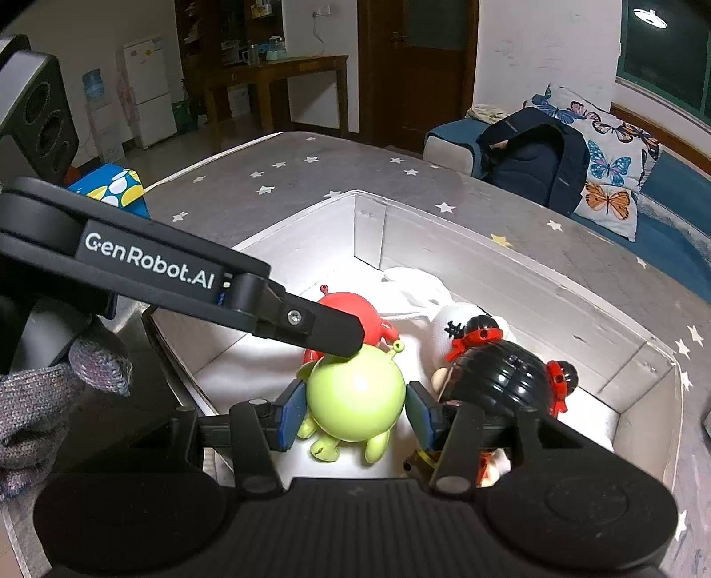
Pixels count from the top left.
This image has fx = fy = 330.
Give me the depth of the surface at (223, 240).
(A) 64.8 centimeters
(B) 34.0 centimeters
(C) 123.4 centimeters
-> (B) 34.0 centimeters
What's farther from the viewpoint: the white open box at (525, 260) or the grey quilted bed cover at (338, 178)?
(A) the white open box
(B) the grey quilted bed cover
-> (B) the grey quilted bed cover
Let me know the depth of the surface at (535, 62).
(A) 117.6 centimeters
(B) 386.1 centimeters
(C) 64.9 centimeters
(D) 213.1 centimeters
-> (A) 117.6 centimeters
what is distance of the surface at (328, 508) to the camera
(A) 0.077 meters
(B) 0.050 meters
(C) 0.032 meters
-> (B) 0.050 meters
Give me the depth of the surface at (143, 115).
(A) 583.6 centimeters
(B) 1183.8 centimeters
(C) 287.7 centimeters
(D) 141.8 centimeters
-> (C) 287.7 centimeters
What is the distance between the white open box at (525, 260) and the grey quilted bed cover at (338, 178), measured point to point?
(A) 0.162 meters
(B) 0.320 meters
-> (B) 0.320 meters
